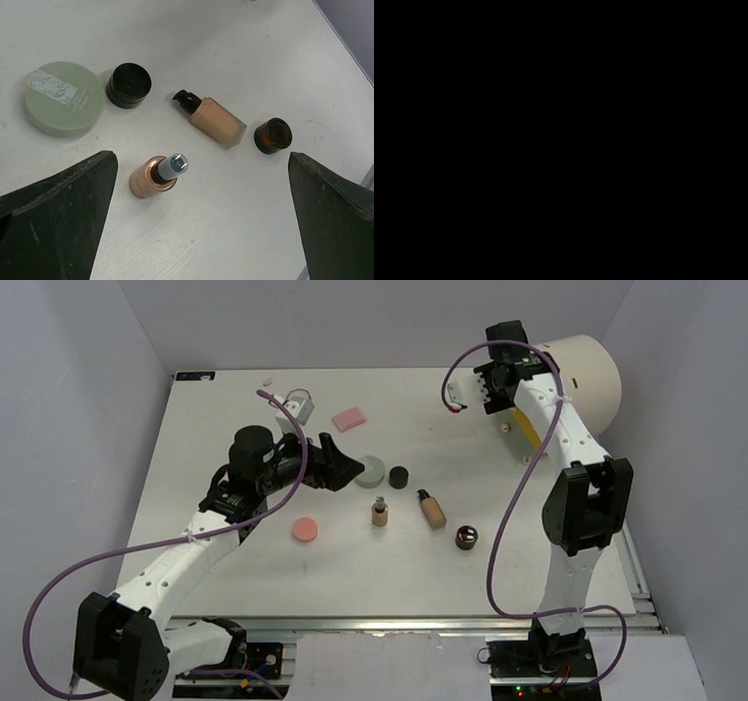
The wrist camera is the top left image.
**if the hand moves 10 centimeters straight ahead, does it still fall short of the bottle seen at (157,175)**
no

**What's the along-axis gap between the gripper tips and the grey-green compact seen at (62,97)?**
The grey-green compact seen at (62,97) is 14.4 centimeters ahead.

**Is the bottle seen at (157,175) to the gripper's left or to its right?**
Left, as far as I can tell.

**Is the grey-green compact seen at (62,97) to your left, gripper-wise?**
yes

